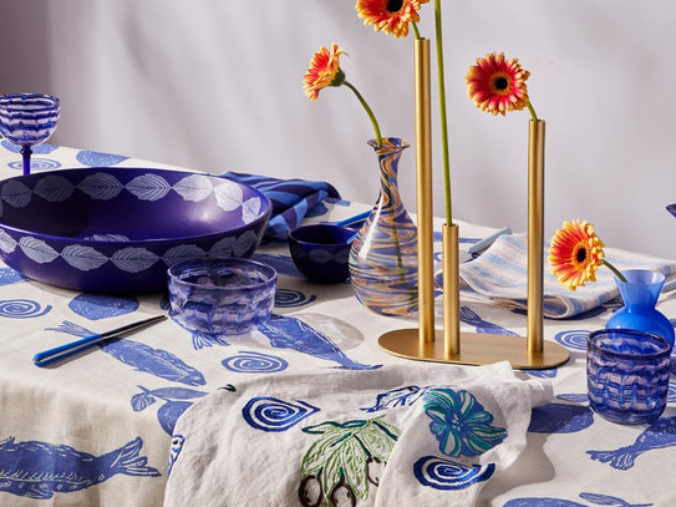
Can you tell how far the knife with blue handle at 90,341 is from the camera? The depth is 212.7 cm.
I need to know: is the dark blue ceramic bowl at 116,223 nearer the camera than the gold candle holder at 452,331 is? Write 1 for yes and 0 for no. 0
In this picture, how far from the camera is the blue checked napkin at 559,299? 228.7 cm.
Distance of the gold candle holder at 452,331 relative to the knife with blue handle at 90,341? approx 41.4 cm
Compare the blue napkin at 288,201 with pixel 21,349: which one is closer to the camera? Should be pixel 21,349.
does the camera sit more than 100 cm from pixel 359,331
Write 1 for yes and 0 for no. 1
